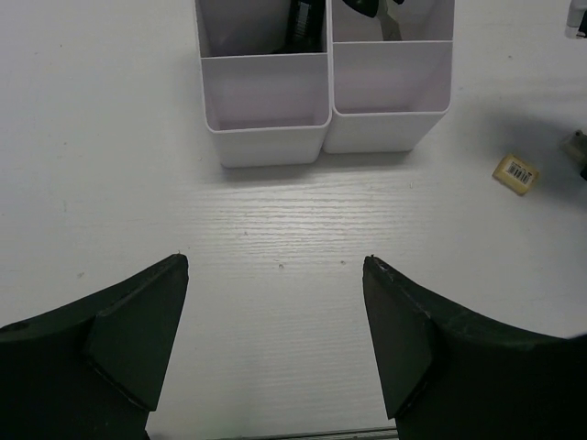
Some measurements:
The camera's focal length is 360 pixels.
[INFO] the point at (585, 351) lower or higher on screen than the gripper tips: lower
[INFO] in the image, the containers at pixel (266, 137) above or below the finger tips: above
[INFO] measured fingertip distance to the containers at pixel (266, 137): 153 millimeters
